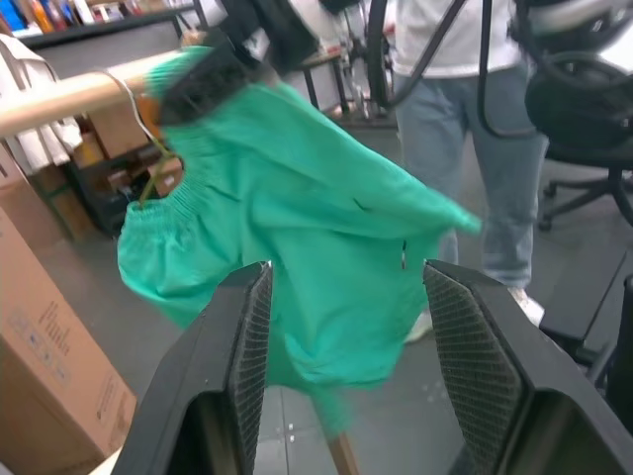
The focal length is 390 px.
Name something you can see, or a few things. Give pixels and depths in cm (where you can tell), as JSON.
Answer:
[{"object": "shorts", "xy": [298, 247]}, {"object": "wooden rail", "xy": [69, 100]}, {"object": "cardboard box", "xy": [49, 366], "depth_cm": 89.6}]

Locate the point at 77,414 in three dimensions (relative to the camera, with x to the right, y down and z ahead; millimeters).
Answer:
(-571, 419, 919)

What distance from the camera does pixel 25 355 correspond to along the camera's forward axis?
85.2 cm

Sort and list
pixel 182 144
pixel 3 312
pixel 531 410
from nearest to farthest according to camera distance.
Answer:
pixel 531 410, pixel 182 144, pixel 3 312

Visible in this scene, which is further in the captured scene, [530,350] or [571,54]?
[571,54]

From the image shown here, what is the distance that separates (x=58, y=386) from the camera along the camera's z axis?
90.0 centimetres

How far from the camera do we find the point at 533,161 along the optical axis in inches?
35.73

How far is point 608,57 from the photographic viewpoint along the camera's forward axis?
9.57 inches

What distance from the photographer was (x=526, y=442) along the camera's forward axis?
0.063 meters

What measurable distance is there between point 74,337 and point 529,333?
116.5cm

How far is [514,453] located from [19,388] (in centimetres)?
110.2

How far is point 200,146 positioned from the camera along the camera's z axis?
206 millimetres

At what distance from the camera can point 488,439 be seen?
70 mm

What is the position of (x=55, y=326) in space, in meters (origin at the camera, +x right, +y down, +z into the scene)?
(-0.644, 0.216, 0.952)

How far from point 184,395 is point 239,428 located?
0.011m

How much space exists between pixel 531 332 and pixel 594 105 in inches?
9.78

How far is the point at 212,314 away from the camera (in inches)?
2.96

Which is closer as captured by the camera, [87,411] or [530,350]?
[530,350]
